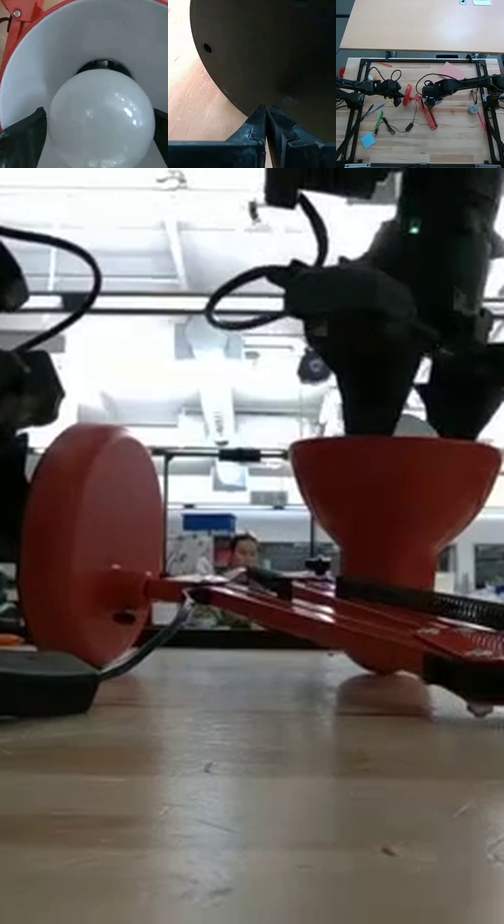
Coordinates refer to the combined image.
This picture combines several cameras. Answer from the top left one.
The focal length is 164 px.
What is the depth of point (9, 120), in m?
0.10
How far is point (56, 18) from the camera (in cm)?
9.3
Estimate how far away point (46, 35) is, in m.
0.10
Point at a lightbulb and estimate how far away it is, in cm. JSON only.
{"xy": [102, 121], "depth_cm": 8.2}
